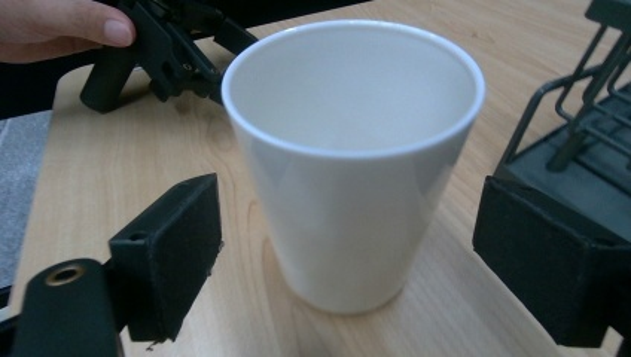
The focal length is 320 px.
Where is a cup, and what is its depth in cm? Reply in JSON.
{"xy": [353, 164], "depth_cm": 7.1}
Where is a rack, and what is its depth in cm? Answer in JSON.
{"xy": [578, 134], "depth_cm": 15.6}
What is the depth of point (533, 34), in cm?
32.6
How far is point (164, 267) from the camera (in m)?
0.065
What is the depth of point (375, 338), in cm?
13.9
